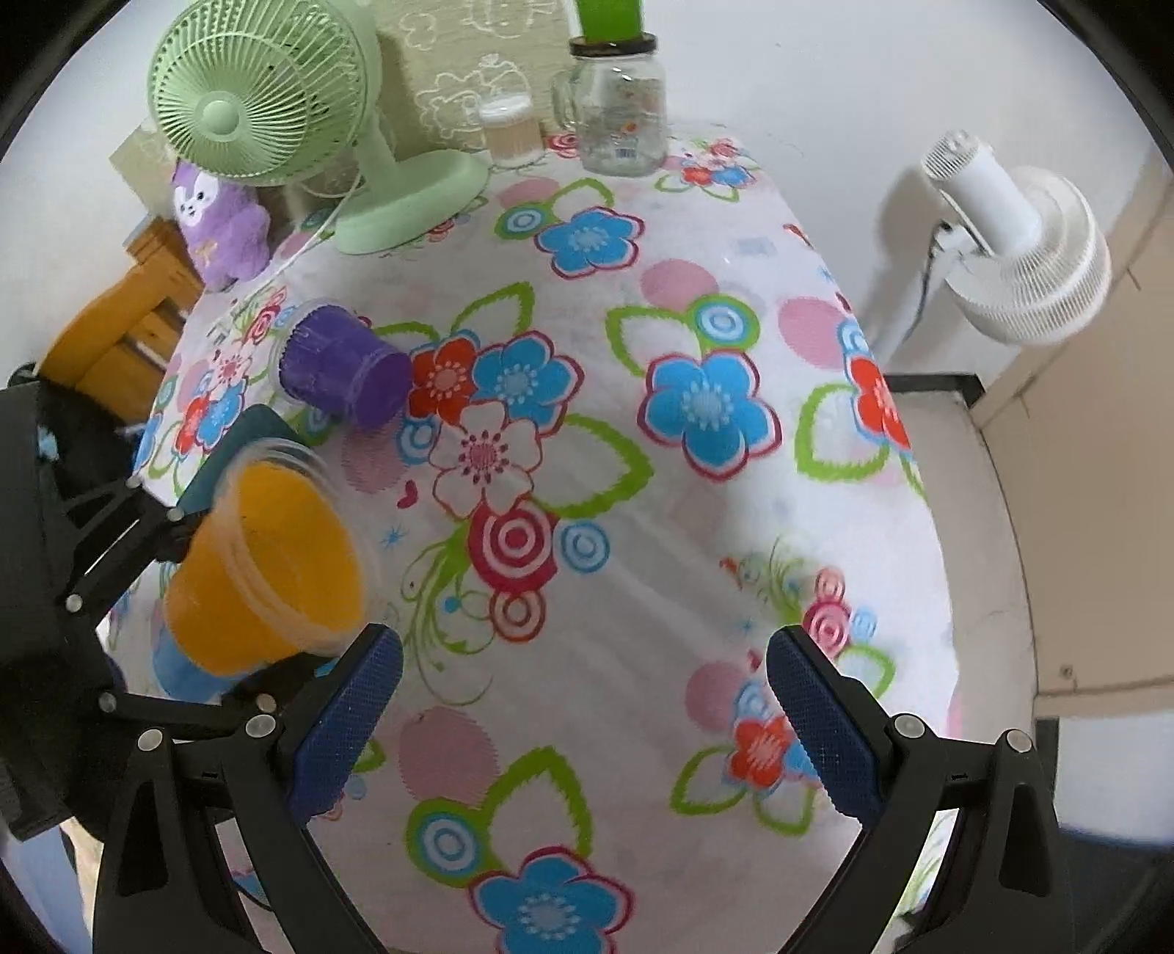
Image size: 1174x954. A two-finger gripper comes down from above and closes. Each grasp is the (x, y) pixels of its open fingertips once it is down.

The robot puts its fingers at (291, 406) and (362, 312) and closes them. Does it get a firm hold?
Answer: Yes

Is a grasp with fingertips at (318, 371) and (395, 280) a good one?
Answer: No

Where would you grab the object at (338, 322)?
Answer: [[295, 412], [376, 318]]

